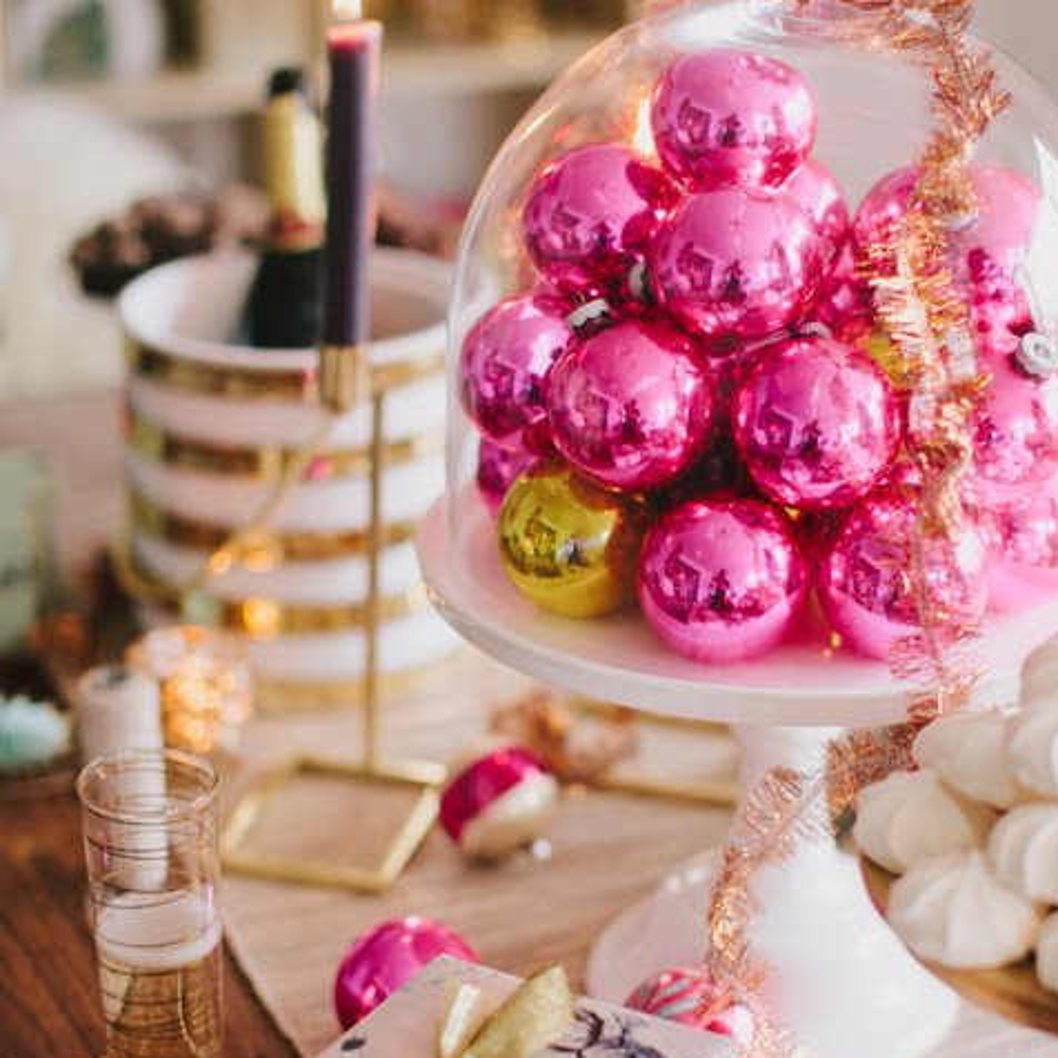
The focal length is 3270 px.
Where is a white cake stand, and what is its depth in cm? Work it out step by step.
Position in the image: (772, 727)
Endpoints: (418, 547), (952, 994)
Span in pixels = √((952 − 418)² + (994 − 547)²) = 696 px
Physical span ≈ 25.8 cm
Distance = focal length × physical span / span in pixels = 3270 × 25.8 / 696 = 121.2 cm
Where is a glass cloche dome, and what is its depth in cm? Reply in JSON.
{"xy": [794, 316], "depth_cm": 116.1}
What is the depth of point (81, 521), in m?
1.647
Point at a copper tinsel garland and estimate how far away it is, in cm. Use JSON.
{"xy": [943, 452], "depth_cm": 110.9}
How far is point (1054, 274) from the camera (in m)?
1.181
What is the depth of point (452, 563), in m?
1.219
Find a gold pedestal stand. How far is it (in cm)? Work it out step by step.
Position in the image: (372, 767)
Endpoints: (332, 883), (367, 354)
Span in pixels = √((367 − 332)² + (883 − 354)²) = 530 px
Physical span ≈ 21.9 cm
Distance = focal length × physical span / span in pixels = 3270 × 21.9 / 530 = 135.1 cm
